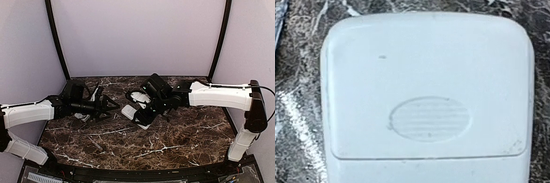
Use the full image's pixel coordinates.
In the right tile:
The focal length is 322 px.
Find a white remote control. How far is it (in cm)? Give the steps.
Position in the image: (426, 143)
Opposite edges: (326, 161), (529, 161)
Span in pixels = 529 − 326 = 203 px
Actual span ≈ 5.1 cm
Depth = focal length × actual span ÷ span in pixels = 322 × 5.1 ÷ 203 = 8.1 cm
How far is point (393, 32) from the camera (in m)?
0.07
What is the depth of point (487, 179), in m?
0.08
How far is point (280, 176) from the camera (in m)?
0.25
